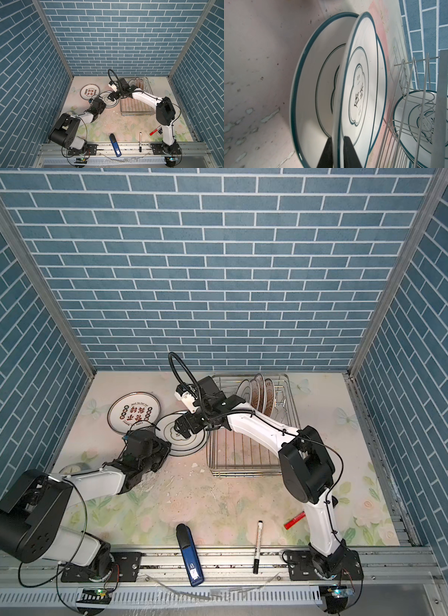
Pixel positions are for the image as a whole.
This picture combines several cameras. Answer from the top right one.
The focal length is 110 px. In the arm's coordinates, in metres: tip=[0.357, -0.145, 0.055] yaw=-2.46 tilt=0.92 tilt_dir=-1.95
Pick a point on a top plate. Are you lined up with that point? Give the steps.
Top plate: at (359, 88)
Spot straight below the gripper: (312, 128)
Gap right in the picture ≈ 0.066 m
Gap up in the picture ≈ 0.031 m
Picture right, in the arm's axes = (cos(yaw), sin(yaw)) = (cos(-2.46), sin(-2.46)) = (-0.777, -0.630)
Picture up, in the arm's axes = (-sin(yaw), cos(yaw)) = (0.630, -0.777)
Move = gap right * picture right + gap up * picture up = 0.066 * (-0.777, -0.630) + 0.031 * (0.630, -0.777) = (-0.032, -0.066) m
Goal = tip + move = (0.357, -0.145) + (-0.032, -0.066) = (0.325, -0.211) m
Distance to move = sqrt((-0.032)^2 + (-0.066)^2) = 0.073 m
Lined up (within 0.02 m)? 0.073 >= 0.02, so no
